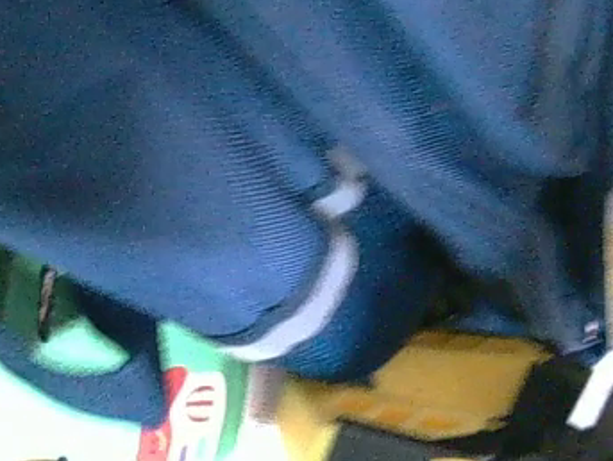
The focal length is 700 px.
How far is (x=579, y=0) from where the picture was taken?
209 millimetres

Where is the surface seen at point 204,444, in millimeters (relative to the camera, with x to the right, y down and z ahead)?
(-28, 59, 191)

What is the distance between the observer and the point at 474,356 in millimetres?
208

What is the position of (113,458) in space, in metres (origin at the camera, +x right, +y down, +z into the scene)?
(-0.047, 0.056, 0.165)

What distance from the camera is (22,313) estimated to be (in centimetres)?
14.1

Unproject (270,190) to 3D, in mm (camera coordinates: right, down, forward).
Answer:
(-6, -7, 122)

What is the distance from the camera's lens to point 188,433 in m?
0.185

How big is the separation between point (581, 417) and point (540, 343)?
0.109ft

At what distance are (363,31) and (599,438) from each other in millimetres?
118

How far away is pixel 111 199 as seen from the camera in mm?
110

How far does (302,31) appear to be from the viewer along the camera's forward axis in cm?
11.5

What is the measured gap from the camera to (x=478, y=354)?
209 millimetres

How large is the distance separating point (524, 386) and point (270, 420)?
0.075 meters

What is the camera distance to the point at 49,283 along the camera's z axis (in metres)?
0.146

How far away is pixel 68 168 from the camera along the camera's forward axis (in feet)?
0.351

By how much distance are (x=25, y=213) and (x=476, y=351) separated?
145 mm

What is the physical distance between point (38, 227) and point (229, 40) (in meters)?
0.043
